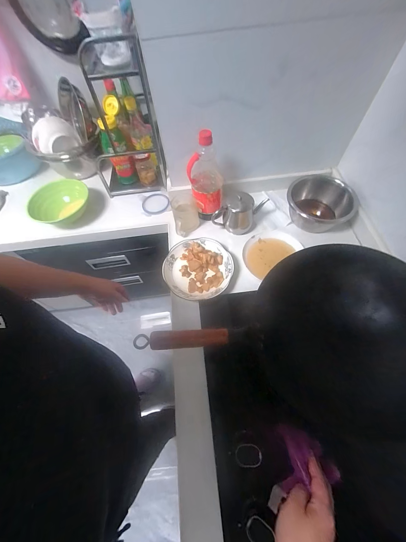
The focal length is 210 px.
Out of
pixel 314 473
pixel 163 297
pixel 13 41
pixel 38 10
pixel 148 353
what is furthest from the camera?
pixel 163 297

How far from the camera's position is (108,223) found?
0.761 metres

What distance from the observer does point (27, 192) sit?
909 mm

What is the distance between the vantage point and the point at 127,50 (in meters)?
0.531

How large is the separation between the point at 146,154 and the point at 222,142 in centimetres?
24.9

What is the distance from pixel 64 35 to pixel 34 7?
0.283ft

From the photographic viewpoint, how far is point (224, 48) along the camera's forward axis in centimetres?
44.8

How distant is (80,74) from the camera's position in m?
0.831

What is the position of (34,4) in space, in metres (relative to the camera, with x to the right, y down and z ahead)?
(-0.496, -0.785, 0.632)

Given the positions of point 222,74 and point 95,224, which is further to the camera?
point 95,224

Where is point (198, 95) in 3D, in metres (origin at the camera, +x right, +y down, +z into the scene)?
(-0.012, -0.446, 0.544)

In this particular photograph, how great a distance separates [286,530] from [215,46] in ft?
2.714

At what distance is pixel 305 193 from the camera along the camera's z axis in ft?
2.297

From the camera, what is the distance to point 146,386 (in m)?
1.185

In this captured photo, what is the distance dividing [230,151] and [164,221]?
1.032 ft

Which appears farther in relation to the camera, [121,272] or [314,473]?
[121,272]

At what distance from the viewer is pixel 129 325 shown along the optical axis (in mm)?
1367

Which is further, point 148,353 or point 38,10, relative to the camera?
point 148,353

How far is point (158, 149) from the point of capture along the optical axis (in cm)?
71.9

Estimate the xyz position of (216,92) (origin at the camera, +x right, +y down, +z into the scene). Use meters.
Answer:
(0.033, -0.439, 0.529)

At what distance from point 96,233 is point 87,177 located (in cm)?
27.4

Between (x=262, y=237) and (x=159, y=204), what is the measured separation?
15.14 inches

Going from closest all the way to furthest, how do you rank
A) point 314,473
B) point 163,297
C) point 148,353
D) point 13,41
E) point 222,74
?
point 314,473 < point 222,74 < point 13,41 < point 148,353 < point 163,297
